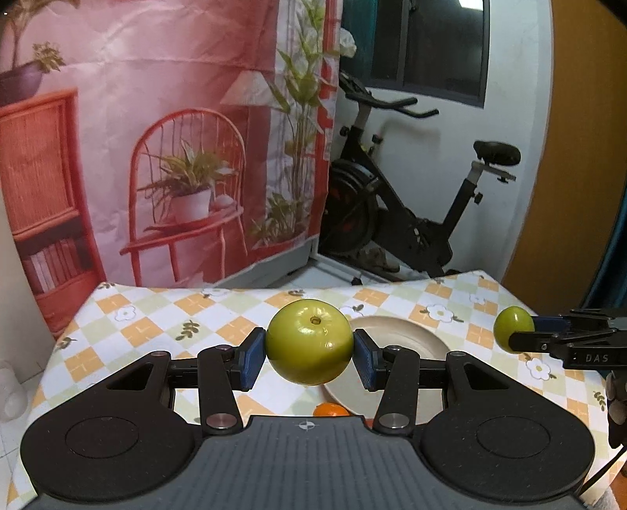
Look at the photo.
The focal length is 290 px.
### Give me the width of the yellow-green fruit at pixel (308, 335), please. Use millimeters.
It measures about 44 millimeters.

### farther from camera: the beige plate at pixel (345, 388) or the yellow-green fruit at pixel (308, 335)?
The beige plate, I'd say.

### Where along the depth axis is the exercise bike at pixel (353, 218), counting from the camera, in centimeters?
Estimated at 143.5 centimeters.

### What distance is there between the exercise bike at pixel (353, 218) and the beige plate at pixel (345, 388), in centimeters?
My estimate is 117.3 centimeters.

